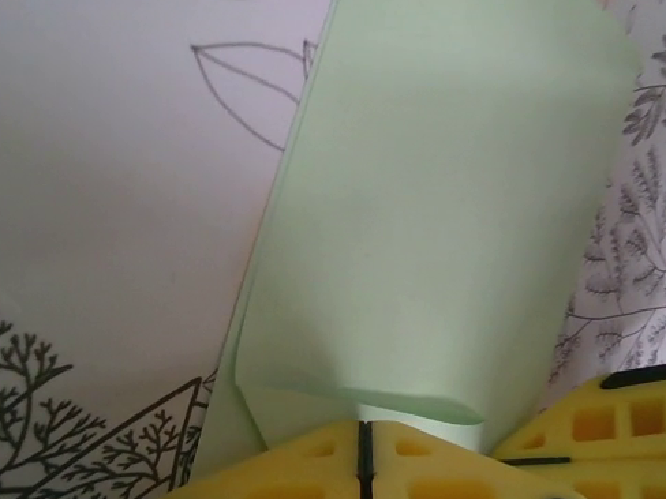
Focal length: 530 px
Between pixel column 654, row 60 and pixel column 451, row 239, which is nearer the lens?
Pixel column 451, row 239 is closest.
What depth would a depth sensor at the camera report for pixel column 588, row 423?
125 millimeters.
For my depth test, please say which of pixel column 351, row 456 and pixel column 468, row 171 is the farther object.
Pixel column 468, row 171, by depth.
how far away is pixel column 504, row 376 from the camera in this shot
It's about 128 millimeters away.
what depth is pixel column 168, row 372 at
It's 75 millimeters away.
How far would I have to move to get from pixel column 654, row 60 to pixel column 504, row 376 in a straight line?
I get 103 millimeters.
